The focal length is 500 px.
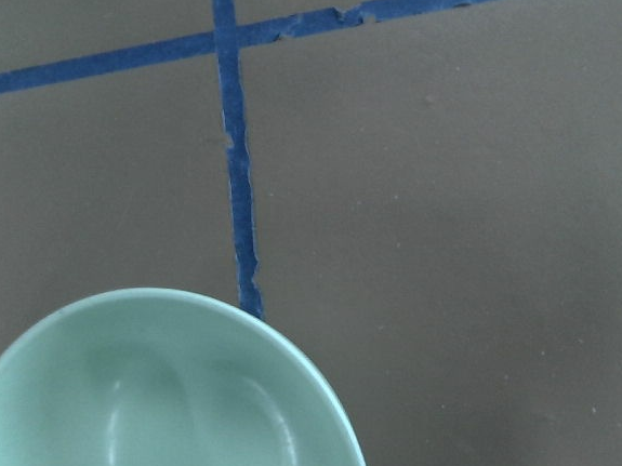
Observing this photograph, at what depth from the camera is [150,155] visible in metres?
0.220

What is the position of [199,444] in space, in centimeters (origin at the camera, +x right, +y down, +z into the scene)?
(-4.4, 8.3, 19.6)

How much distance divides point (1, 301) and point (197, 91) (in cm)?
12.9

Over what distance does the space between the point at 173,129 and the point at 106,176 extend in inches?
1.45

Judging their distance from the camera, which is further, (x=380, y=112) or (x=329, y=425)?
(x=380, y=112)

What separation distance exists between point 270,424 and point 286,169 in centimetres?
10.1

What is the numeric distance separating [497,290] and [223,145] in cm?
12.5

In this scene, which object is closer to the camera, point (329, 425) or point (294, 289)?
point (329, 425)

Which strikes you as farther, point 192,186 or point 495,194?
point 192,186

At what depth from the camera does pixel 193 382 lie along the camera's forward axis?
196 millimetres

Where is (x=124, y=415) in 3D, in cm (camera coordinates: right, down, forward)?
(-7.4, 7.2, 19.9)

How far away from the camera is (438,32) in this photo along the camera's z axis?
0.200m

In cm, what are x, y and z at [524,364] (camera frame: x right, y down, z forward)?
(7.9, 4.9, 18.3)

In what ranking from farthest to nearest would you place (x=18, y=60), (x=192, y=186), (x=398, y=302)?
1. (x=18, y=60)
2. (x=192, y=186)
3. (x=398, y=302)

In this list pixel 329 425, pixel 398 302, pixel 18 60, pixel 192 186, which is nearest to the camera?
pixel 329 425

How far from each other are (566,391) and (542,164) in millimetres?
85

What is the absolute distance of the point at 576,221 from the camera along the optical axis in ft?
0.605

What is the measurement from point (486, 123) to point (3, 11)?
0.748 feet

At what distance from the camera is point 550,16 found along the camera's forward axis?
0.631 ft

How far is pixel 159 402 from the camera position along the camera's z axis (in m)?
0.198

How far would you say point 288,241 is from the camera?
20.5 centimetres

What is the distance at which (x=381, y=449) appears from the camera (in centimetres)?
19.0

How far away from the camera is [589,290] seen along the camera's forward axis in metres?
0.181
